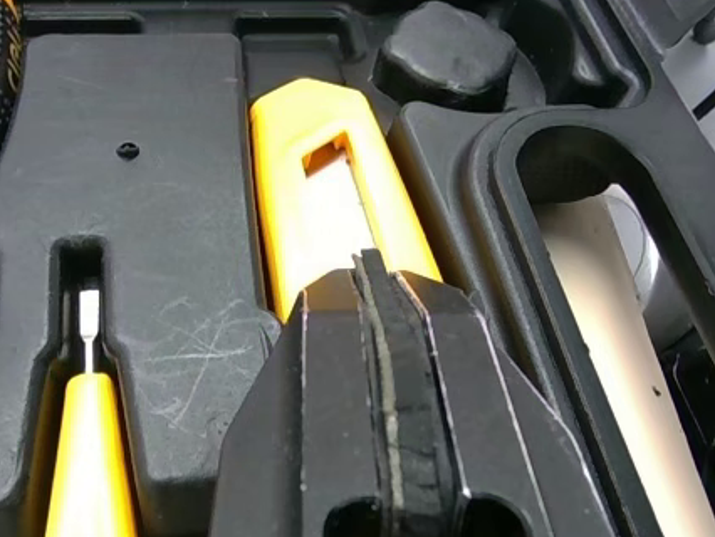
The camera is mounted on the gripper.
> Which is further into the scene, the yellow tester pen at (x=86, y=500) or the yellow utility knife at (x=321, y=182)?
Out of the yellow tester pen at (x=86, y=500) and the yellow utility knife at (x=321, y=182), the one further from the camera is the yellow utility knife.
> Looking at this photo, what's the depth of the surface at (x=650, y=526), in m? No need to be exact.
The surface at (x=650, y=526) is at a depth of 0.09 m.
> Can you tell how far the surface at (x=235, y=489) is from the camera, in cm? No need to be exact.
The estimated depth of the surface at (x=235, y=489) from the camera is 5 cm.
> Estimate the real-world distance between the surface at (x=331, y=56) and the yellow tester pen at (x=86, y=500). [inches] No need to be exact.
The distance from the surface at (x=331, y=56) to the yellow tester pen at (x=86, y=500) is 5 in.
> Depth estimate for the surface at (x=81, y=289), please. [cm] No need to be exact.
The depth of the surface at (x=81, y=289) is 11 cm.
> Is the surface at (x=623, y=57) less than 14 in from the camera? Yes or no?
Yes
